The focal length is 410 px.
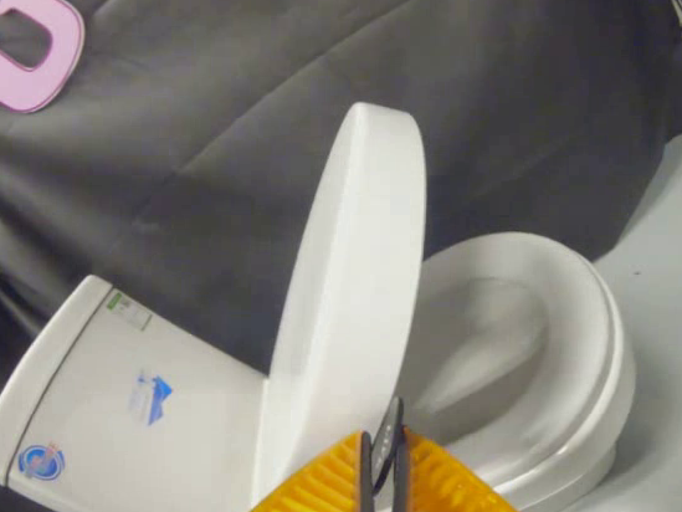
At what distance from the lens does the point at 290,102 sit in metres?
0.621

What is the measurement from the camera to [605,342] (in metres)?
0.258

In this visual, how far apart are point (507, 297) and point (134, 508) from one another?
46.8cm

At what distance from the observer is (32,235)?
66.7 centimetres

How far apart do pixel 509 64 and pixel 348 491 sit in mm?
701

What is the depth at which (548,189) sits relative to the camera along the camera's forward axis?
2.274 ft

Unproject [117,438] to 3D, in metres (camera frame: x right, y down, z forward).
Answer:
(-0.245, 0.214, 0.345)

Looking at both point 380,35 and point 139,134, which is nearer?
point 380,35

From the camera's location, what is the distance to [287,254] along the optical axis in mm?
780

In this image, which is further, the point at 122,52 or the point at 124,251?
the point at 124,251

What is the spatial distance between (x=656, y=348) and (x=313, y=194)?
2.228ft

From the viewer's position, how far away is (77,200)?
698 mm

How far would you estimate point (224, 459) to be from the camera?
0.424m

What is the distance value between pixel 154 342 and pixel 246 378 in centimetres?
15.0

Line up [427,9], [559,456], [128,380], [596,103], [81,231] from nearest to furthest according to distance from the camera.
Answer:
[559,456] < [128,380] < [427,9] < [596,103] < [81,231]

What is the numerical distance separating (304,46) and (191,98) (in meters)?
0.210

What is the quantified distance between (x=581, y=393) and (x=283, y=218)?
599 mm

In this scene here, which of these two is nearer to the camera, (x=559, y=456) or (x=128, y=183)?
(x=559, y=456)

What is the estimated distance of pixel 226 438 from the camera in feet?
1.491

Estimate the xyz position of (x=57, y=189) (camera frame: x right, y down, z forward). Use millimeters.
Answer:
(-583, -165, 679)

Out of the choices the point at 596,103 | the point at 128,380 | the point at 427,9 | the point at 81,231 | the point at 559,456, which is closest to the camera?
the point at 559,456

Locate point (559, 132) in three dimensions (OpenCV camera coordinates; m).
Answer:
(0.388, -0.266, 0.632)

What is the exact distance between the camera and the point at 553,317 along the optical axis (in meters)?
0.319
